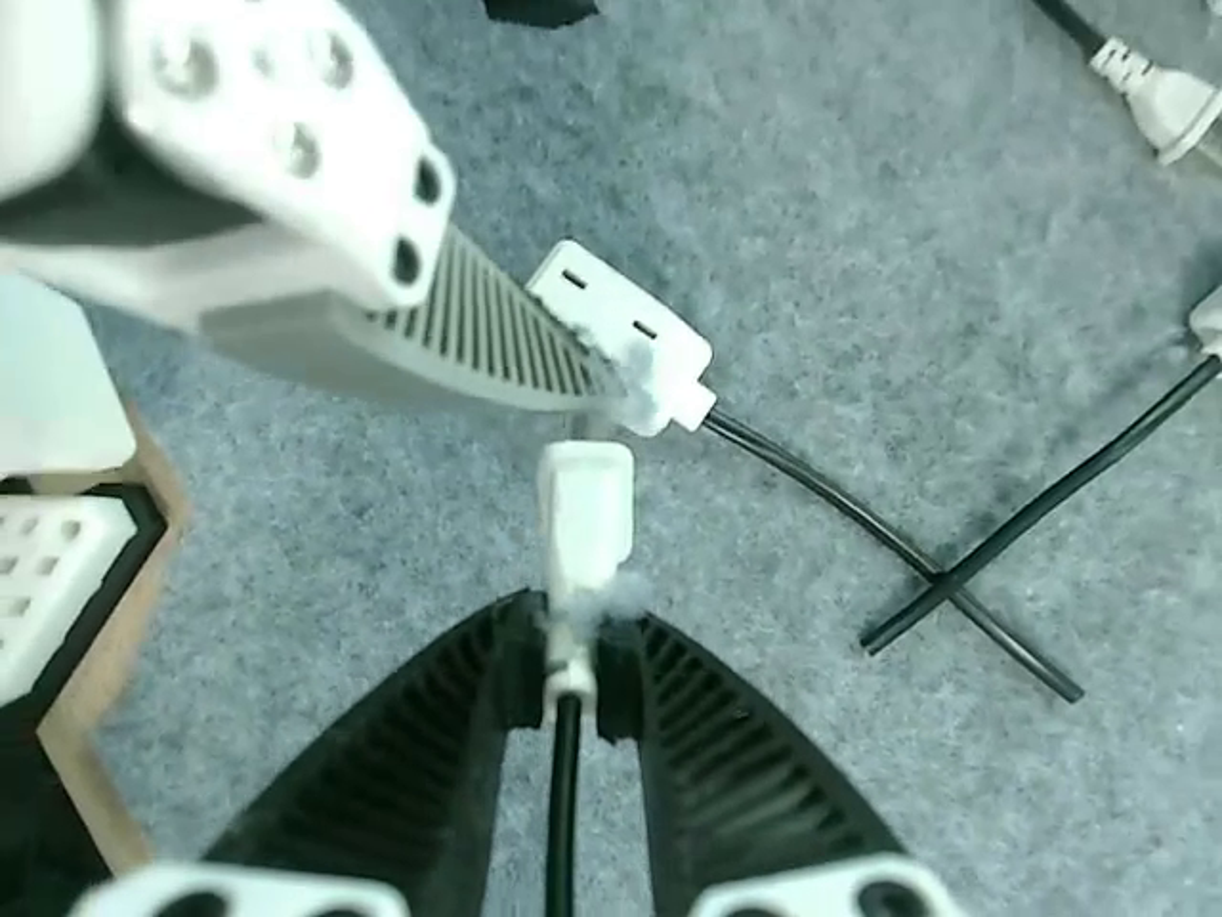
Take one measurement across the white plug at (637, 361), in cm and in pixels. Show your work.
Real size ≈ 5.6 cm
Edges: (534, 274), (704, 417)
Size in the image = √((704 − 534)² + (417 − 274)²) = 222 px
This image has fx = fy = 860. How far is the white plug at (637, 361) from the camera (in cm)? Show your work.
Distance = focal length × real size ÷ size in the image = 860 × 5.6 ÷ 222 = 21.7 cm
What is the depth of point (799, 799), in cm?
8.9
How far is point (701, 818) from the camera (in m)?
0.087
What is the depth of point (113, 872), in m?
0.208
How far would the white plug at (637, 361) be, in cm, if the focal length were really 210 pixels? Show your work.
Distance = focal length × real size ÷ size in the image = 210 × 5.6 ÷ 222 = 5.3 cm
